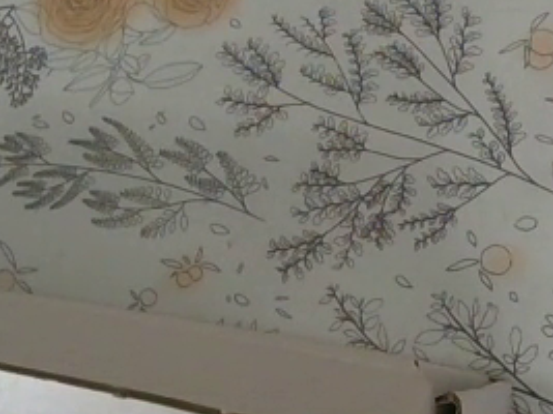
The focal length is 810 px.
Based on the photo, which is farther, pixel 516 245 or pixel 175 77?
pixel 175 77

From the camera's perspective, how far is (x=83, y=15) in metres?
0.296

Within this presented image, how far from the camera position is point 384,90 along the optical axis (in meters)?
0.254

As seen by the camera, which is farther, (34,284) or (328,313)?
(34,284)

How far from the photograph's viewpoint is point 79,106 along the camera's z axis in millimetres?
288

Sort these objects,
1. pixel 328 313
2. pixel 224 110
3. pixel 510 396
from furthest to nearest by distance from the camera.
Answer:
pixel 224 110
pixel 328 313
pixel 510 396

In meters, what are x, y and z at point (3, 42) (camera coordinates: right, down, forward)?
(-0.097, -0.059, 0.304)

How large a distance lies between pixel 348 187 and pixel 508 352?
6.9 centimetres

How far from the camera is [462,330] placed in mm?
229

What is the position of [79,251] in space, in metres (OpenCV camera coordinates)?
(-0.063, 0.014, 0.274)

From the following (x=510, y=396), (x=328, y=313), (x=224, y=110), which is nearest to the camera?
(x=510, y=396)

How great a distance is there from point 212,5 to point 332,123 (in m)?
0.063

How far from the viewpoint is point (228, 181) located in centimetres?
26.3

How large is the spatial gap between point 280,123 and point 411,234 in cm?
5.7

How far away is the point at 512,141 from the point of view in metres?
0.237

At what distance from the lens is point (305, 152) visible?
0.844 ft

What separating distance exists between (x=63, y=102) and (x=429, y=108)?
128mm

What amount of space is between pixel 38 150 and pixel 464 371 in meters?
0.162

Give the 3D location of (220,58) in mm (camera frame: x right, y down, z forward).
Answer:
(-18, -50, 275)

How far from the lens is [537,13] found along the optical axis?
0.243 meters

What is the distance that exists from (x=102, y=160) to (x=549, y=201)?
147 millimetres

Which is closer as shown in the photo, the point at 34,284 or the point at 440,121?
the point at 440,121

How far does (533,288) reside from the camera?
0.739ft
